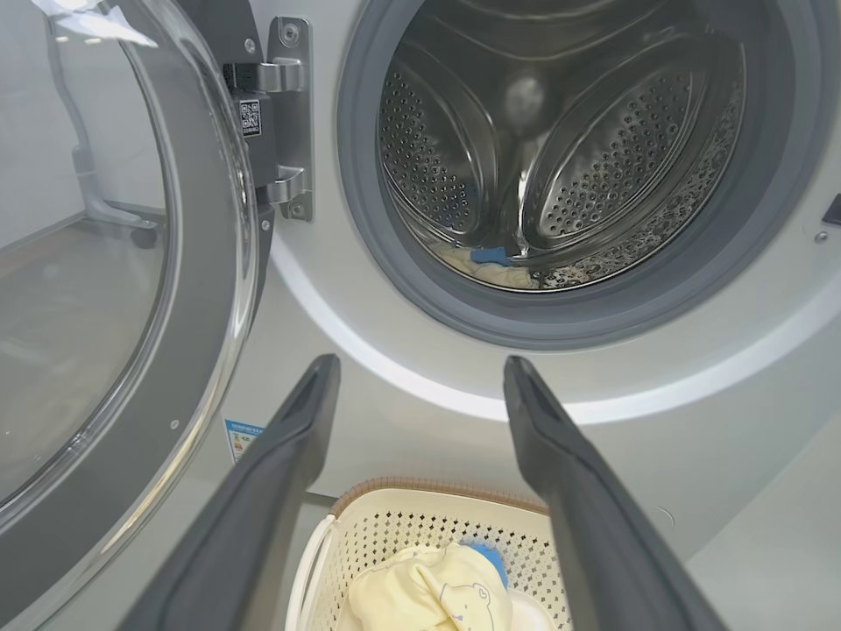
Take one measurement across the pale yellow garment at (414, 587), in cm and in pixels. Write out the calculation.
Actual span ≈ 16.4 cm
Endpoints: (349, 587), (503, 587)
Span in pixels = 503 − 349 = 154 px
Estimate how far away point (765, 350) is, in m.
0.356
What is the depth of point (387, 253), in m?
0.371
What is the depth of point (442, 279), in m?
0.399
